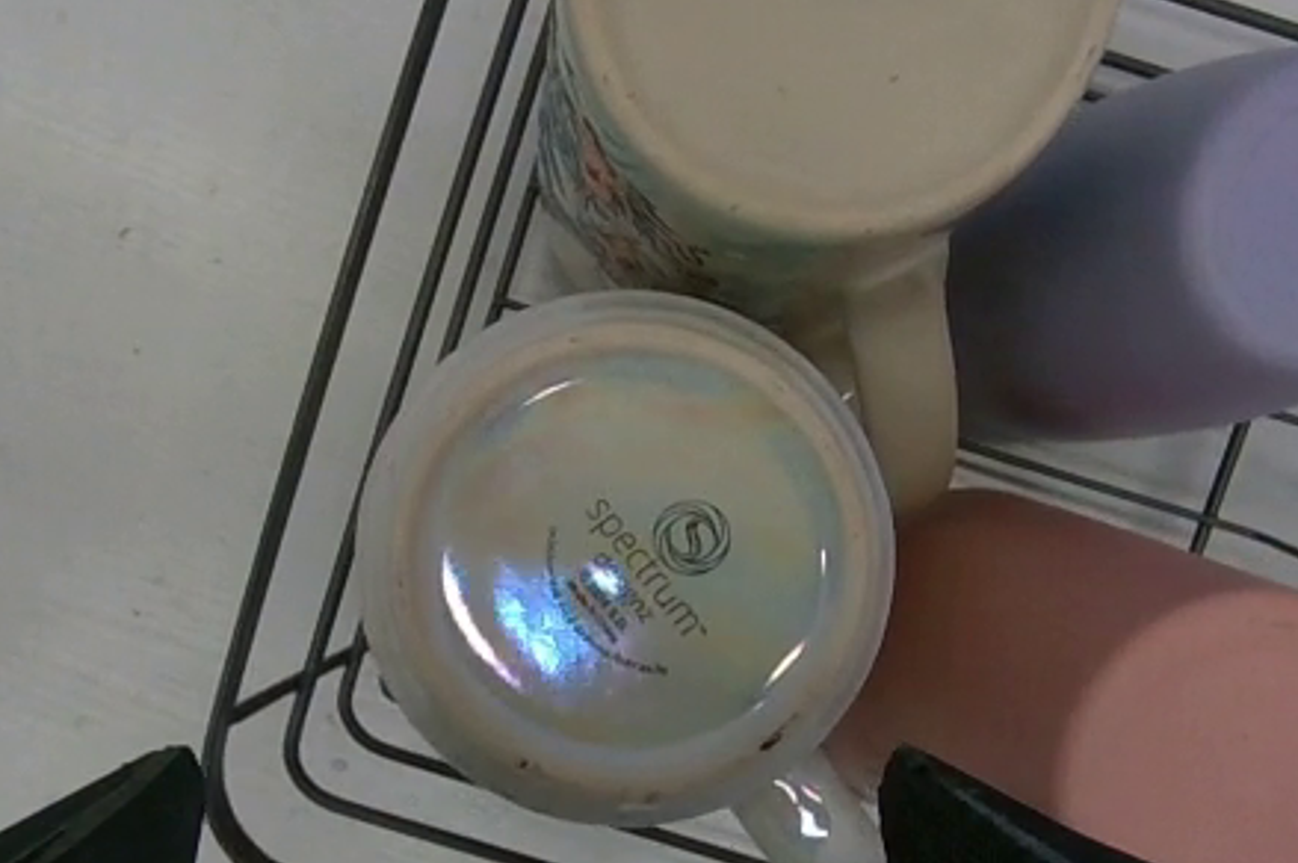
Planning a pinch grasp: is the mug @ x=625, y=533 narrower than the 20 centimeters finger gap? yes
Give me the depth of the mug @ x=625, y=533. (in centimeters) 18.1 centimeters
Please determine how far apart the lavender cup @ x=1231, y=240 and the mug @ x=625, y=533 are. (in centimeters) 10.6 centimeters
